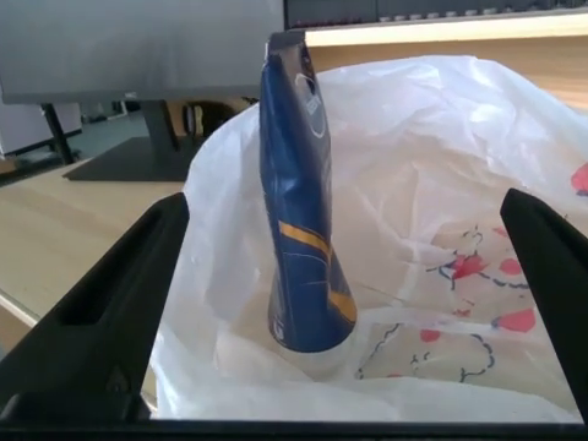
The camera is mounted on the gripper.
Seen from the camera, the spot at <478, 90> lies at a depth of twenty-seven centimetres.
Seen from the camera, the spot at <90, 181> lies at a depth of sixty-two centimetres.
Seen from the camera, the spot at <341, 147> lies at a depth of twenty-nine centimetres.
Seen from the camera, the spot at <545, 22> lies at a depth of thirty-eight centimetres.
